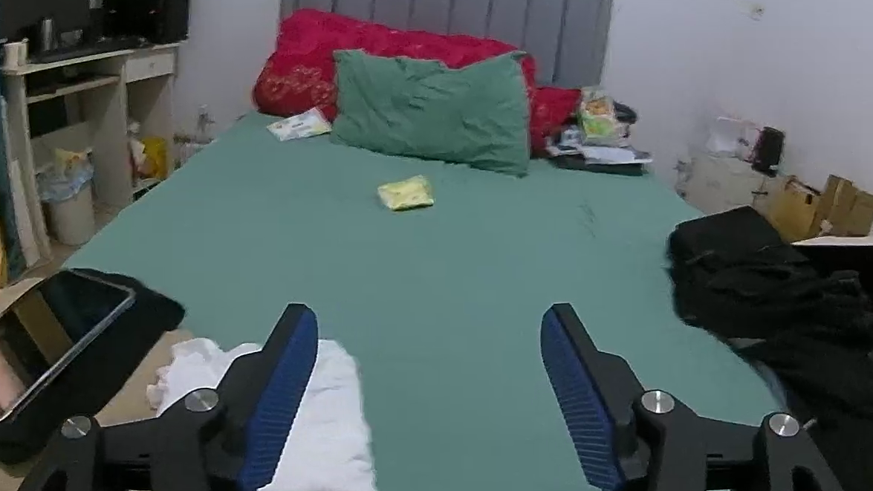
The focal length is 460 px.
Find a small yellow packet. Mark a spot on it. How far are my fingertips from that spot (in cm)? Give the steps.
Where the fingertips would meet: pixel (428, 311), depth ≈ 13.1 cm
Small yellow packet: pixel (407, 194), depth ≈ 103.7 cm
Forward = object depth − fingertip depth = 103.7 − 13.1 = 90.6 cm
Right of the fingertips ≈ -4.9 cm
Down from the fingertips ≈ -2.9 cm
Straight-line distance = √(forward² + right² + down²) = √(90.6² + (-4.9)² + (-2.9)²) = 90.8 cm
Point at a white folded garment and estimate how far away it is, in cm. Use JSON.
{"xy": [331, 419], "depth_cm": 40.5}
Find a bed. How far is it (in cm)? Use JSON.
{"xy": [472, 285], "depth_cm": 76.4}
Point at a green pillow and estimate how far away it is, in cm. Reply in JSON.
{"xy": [435, 111], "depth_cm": 135.6}
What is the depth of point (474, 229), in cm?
96.3
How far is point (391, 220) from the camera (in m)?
0.949
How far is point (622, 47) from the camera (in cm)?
200.5
